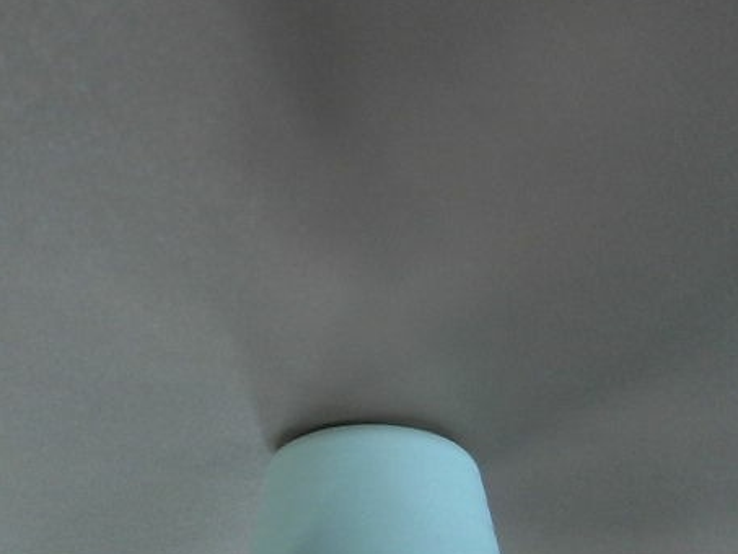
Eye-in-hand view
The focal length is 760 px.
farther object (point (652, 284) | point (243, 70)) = point (652, 284)
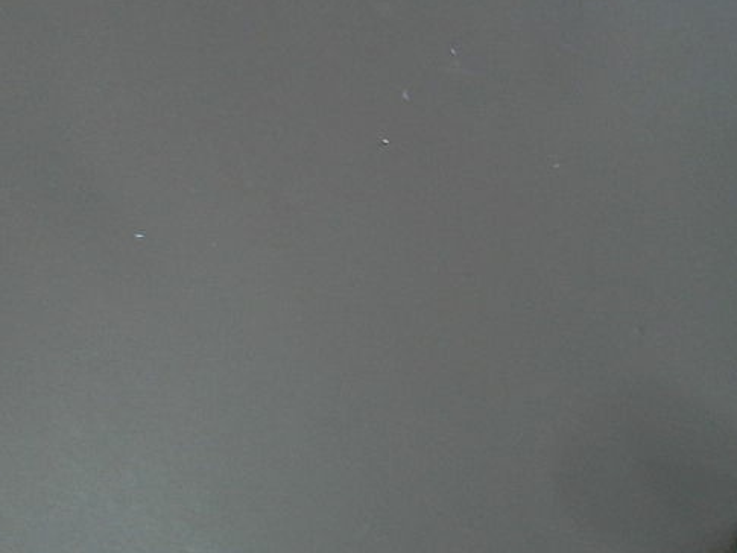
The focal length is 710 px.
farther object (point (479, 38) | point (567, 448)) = point (567, 448)
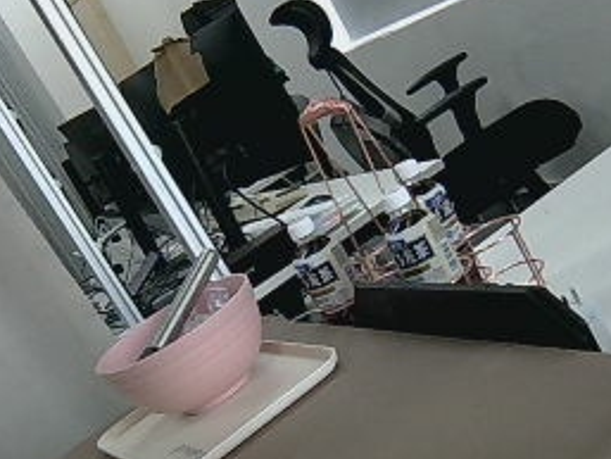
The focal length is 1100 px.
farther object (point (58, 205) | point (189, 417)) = point (58, 205)
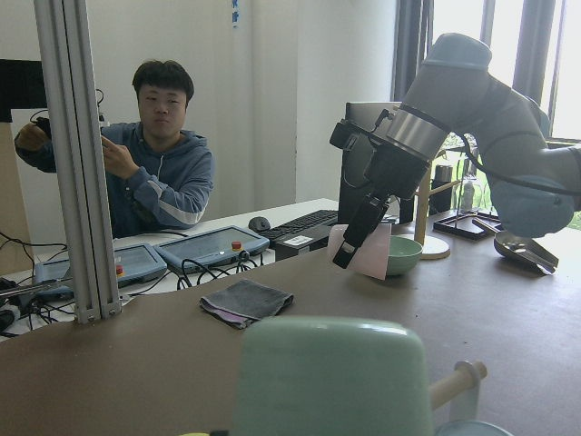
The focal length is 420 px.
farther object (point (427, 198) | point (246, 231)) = point (246, 231)
